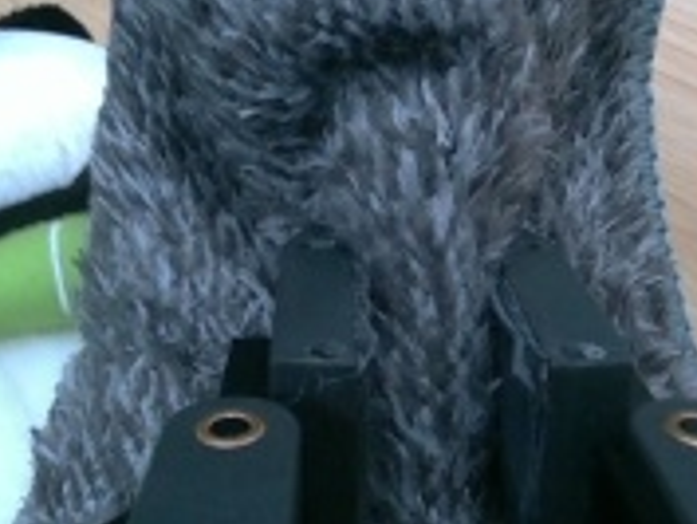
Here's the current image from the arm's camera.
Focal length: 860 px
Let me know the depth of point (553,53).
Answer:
About 11.1 cm.
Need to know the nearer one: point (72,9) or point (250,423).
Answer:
Point (250,423).
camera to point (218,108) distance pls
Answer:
About 9.8 cm.
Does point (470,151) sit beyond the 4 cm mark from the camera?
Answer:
Yes.
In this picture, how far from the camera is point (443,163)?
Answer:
About 9.1 cm.
